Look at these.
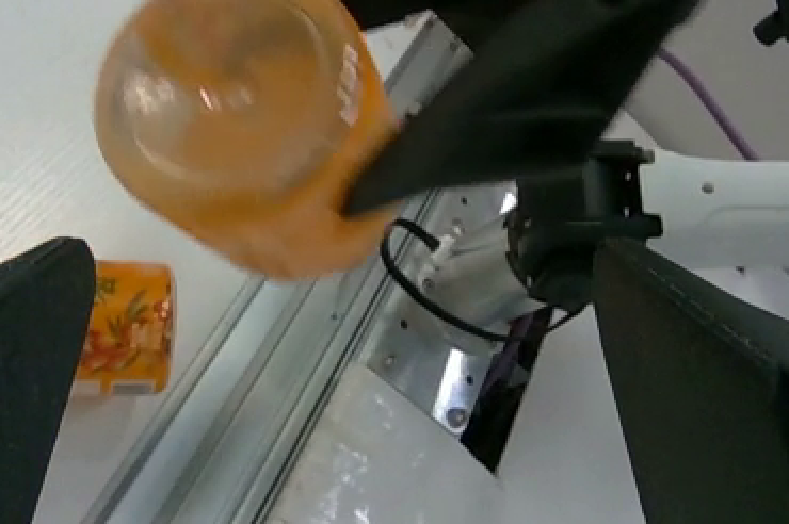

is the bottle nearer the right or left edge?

left

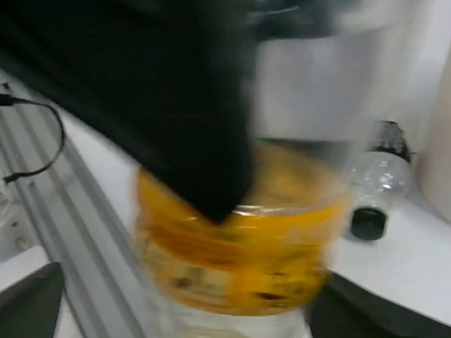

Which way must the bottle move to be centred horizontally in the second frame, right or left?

left

